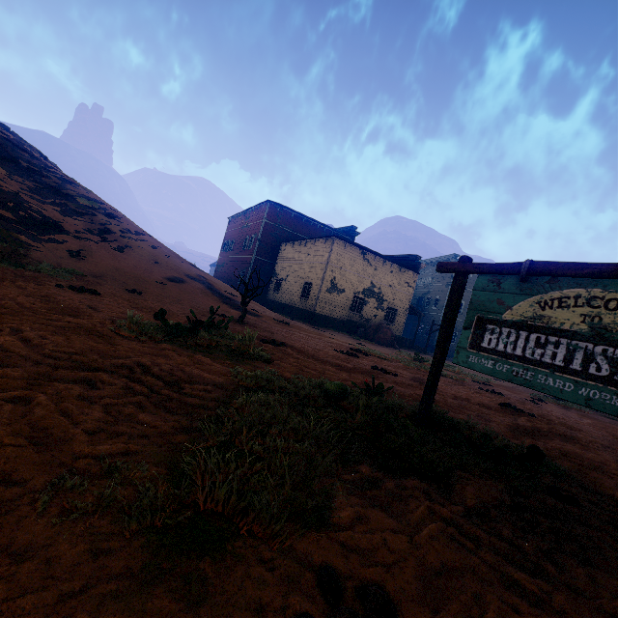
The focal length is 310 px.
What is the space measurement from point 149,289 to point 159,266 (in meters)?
4.59

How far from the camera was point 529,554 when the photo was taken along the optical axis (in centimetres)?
185

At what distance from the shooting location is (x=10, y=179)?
47.2ft

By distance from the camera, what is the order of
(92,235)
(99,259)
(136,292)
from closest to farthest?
(136,292), (99,259), (92,235)

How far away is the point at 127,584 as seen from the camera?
1.07 meters

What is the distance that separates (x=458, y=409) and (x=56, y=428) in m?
6.07

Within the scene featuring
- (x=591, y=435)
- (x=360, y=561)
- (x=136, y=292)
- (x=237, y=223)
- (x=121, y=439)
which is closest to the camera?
(x=360, y=561)

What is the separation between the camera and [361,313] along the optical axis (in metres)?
26.5

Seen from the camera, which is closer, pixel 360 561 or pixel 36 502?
pixel 36 502

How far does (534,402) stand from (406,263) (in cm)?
2148

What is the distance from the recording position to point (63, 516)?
1.26m

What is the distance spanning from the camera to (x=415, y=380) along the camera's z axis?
830cm

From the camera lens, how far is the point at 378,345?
864 inches

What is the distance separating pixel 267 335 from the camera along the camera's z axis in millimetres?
9078

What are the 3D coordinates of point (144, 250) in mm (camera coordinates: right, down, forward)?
(-8966, -3182, 16828)

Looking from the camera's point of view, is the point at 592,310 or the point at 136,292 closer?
the point at 592,310

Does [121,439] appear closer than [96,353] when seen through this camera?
Yes

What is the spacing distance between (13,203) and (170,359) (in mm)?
13737

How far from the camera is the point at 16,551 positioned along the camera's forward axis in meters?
1.08

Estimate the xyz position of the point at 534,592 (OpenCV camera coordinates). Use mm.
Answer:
(1127, 1416, 1544)

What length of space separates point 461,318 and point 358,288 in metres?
20.3

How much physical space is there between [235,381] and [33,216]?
14449 millimetres

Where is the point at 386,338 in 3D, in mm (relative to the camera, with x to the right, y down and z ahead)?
(5927, 2246, 23562)
